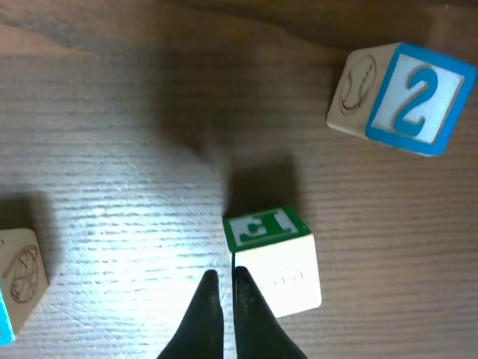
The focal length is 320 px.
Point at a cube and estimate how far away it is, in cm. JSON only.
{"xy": [404, 88], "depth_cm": 9.9}
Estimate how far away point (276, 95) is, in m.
0.125
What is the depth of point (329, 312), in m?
0.156
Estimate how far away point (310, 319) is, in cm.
15.7
